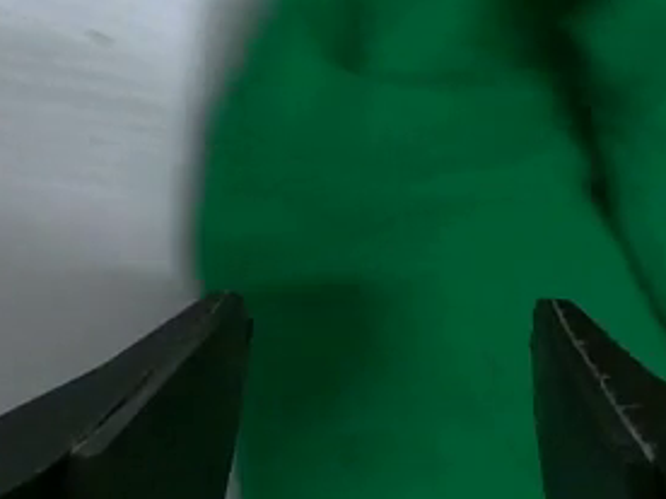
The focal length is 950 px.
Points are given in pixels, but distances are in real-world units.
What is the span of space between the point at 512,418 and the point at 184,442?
115 mm

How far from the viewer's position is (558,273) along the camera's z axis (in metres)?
0.205

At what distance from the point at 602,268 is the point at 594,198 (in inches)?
0.67

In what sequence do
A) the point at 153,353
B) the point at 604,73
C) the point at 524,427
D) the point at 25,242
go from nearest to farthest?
the point at 153,353, the point at 25,242, the point at 604,73, the point at 524,427

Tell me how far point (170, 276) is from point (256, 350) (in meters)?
0.023

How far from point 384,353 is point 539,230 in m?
0.042

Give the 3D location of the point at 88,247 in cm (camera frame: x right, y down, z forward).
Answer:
(-4.2, -0.1, 16.7)

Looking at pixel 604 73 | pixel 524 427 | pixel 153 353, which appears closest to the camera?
pixel 153 353

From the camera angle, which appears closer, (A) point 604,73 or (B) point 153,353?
(B) point 153,353

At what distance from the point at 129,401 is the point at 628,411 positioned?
51 mm

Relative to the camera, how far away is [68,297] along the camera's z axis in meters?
0.169

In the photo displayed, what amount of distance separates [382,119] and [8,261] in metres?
0.069

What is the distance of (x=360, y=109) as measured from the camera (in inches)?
6.81

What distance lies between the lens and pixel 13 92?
155mm

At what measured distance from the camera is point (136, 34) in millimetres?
158

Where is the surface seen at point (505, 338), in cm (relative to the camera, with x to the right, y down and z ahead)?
(3.8, 1.9, 20.5)

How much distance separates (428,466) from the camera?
20.7 cm

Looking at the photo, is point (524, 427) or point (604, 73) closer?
point (604, 73)

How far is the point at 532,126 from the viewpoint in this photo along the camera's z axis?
19.0 cm

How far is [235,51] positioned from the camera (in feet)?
0.541

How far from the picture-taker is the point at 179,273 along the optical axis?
0.576 ft

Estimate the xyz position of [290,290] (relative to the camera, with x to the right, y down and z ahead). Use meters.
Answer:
(-0.008, 0.008, 0.183)

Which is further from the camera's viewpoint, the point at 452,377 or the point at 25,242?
the point at 452,377
